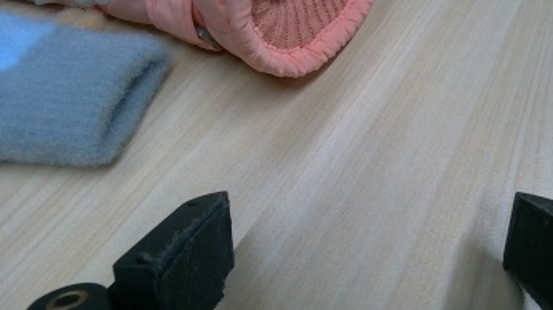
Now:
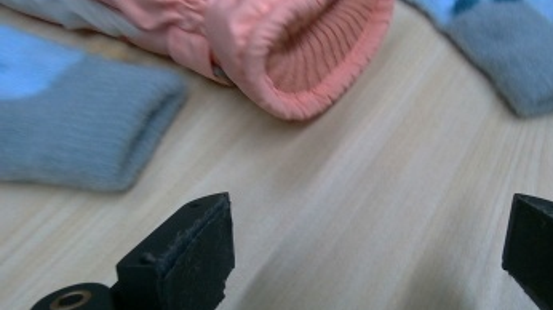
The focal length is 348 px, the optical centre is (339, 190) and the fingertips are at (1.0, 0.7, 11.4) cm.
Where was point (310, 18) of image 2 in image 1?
out of view
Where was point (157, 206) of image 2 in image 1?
[145, 180]
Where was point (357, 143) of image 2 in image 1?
[357, 101]
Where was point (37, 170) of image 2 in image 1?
[9, 145]
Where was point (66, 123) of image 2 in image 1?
[38, 94]
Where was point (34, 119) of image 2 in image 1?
[4, 92]
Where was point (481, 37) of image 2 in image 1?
out of view
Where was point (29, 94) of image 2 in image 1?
out of view
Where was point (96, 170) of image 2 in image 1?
[74, 141]
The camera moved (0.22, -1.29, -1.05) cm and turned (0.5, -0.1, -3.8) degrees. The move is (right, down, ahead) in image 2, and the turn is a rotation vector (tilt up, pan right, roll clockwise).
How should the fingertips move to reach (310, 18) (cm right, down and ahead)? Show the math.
Match in image 1: out of view, so can't triangulate
Depth by eye ≈ 11.9 cm
Right of the camera = (x − centre x) × depth ÷ focal length = (310 − 339) × 11.9 ÷ 348 = -1.0 cm
Down from the camera = (y − centre y) × depth ÷ focal length = (18 − 190) × 11.9 ÷ 348 = -5.9 cm
Offset = (right, down, depth) − fingertips = (-1.0, -5.9, 11.9) − (1.0, 0.7, 11.4) = (-2.0, -6.6, 0.5) cm
Between the fingers? no
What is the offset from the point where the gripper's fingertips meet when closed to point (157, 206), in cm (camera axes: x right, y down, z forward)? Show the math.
Match in image 1: (145, 180)
Lens distortion: small
Corrected for the turn = (145, 180) rotated by (-0.5, 0.1, 3.8) degrees = (147, 170)
Disparity in y = 170 − 206 = -36 px
Pixels from centre = 170 − 190 = -20 px
Depth = (focal length × move down − pixels from centre × move ahead) ÷ disparity = (348 × (-1.29) − (-20) × (-1.05)) ÷ (-36) = (-448.92 − 21) ÷ (-36) = -469.92 ÷ (-36) = 13.1 cm
Right of the camera = (x − centre x) × depth ÷ focal length = (157 − 339) × 13.1 ÷ 348 = -6.9 cm
Down from the camera = (y − centre y) × depth ÷ focal length = (206 − 190) × 13.1 ÷ 348 = 0.6 cm
Offset = (right, down, depth) − fingertips = (-6.9, 0.6, 13.1) − (1.0, 0.7, 11.4) = (-7.9, -0.1, 1.7) cm
Between the fingers? no
